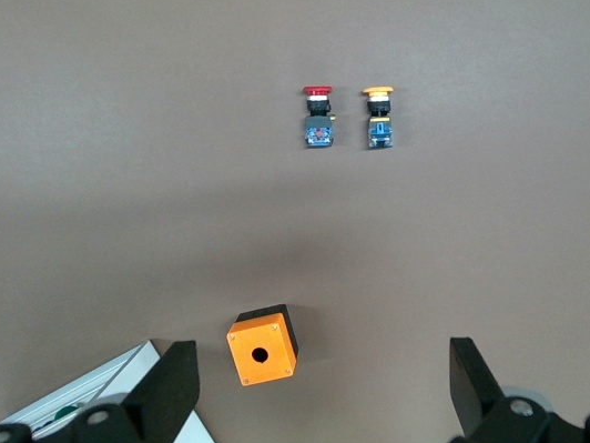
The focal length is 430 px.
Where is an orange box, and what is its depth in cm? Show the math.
Location: (262, 338)
Opposite edges: (254, 311), (271, 380)
Apparent size = sqrt((271 - 254)^2 + (380 - 311)^2) = 71 px
True size ≈ 9.5 cm
Depth = focal length * true size / apparent size = 430 * 9.5 / 71 = 57.5 cm
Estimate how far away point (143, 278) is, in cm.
61.8
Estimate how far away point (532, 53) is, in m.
0.560
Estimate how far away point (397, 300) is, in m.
0.617
